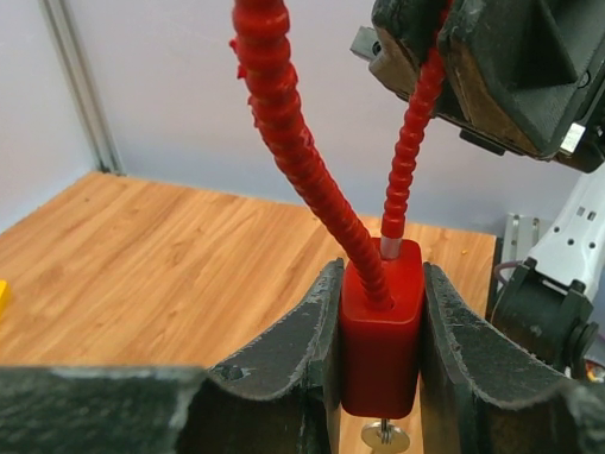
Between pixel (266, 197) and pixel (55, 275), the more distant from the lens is pixel (266, 197).
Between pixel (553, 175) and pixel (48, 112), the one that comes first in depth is pixel (553, 175).
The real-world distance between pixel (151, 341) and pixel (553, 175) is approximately 58.0 centimeters.
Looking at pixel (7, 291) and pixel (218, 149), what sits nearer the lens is pixel (7, 291).
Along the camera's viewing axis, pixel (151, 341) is 63.0 centimeters out.
